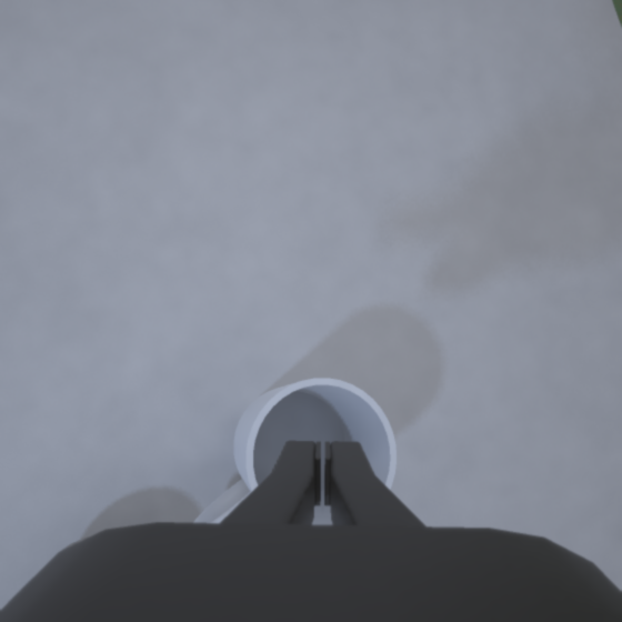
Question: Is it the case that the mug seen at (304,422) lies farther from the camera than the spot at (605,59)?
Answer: nope

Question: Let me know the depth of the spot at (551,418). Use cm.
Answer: 33.8 centimeters

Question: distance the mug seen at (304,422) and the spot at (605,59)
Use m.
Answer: 0.370 meters

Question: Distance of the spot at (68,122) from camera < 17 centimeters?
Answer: nope

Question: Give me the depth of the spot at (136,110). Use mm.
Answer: 318 millimeters

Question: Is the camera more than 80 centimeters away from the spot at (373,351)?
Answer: nope

